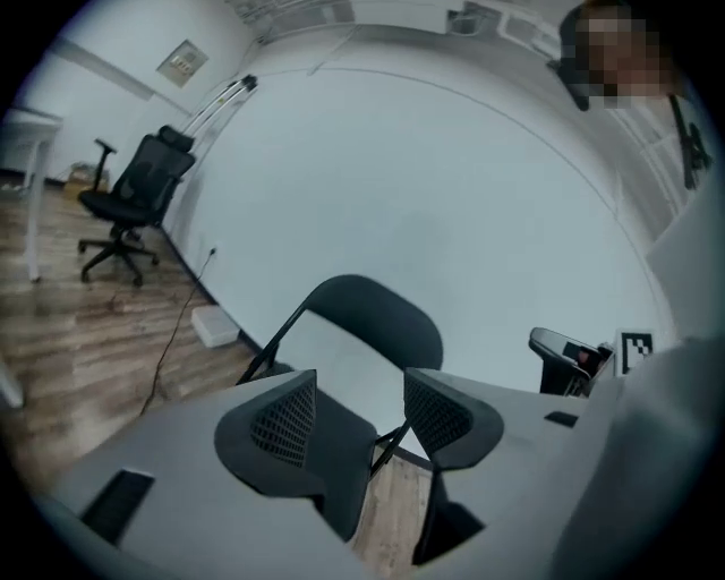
Find the depth of the spot at (463, 370). Report lengths in millimeters.
Answer: 700
the depth at the spot at (393, 416) in millimeters?
Answer: 783
Find the distance between the spot at (521, 265) and the camera. Report lengths in millimeters.
Answer: 633
Not the pixel distance, the real one: how far is the spot at (463, 370) from the spot at (393, 416) in millimeters?
Answer: 438
